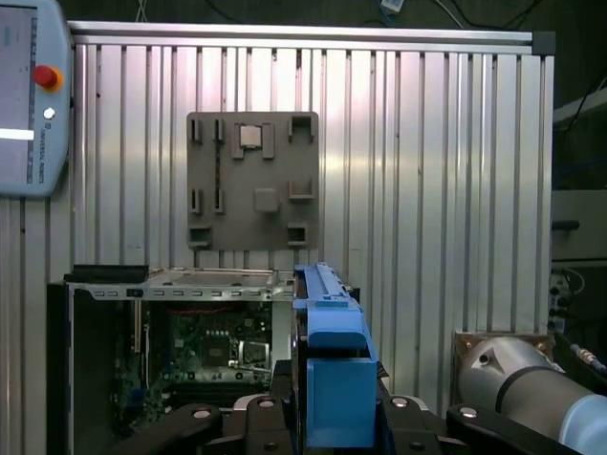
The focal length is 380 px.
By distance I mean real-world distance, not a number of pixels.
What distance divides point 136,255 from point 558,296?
4.997 feet

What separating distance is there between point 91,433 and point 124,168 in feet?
1.256

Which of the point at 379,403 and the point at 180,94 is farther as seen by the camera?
the point at 180,94

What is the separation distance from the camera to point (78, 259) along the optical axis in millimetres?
601

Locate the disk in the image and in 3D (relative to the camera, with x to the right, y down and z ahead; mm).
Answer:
(332,361), at (9, 41, 115)

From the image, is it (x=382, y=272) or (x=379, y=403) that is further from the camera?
(x=382, y=272)

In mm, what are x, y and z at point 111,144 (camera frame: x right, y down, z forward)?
(-307, -132, 601)

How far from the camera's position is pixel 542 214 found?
0.621 m

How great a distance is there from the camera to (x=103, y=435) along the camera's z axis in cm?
53.6

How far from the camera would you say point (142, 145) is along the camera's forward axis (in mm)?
603

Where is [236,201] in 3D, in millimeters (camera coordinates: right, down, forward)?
(-105, -41, 599)

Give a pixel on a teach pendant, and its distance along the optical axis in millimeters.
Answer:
(26, 94), 561 millimeters

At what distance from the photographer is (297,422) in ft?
0.383

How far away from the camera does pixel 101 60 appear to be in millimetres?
601

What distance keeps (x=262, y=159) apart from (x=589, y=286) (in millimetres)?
1493

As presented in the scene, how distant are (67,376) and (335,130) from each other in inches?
19.52

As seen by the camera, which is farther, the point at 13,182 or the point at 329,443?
the point at 13,182

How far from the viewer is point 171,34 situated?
603 millimetres

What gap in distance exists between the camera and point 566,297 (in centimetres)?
144.6

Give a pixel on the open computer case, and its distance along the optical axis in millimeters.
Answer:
(170, 343), 586 millimeters
